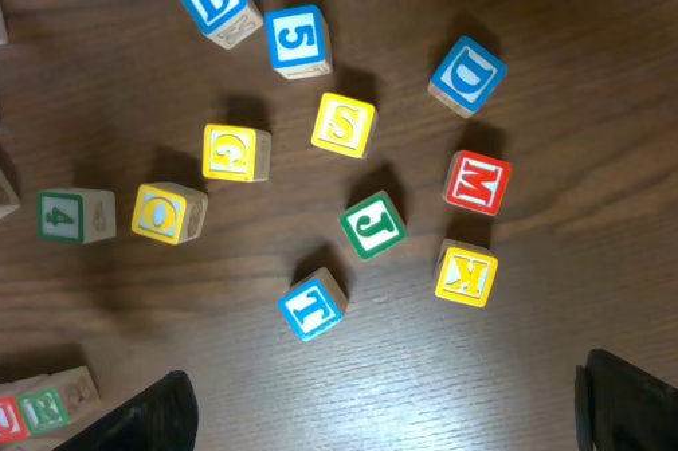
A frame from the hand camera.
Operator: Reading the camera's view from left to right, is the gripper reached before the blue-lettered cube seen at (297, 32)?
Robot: no
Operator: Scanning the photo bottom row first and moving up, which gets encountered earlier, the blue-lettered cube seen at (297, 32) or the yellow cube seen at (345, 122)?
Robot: the yellow cube
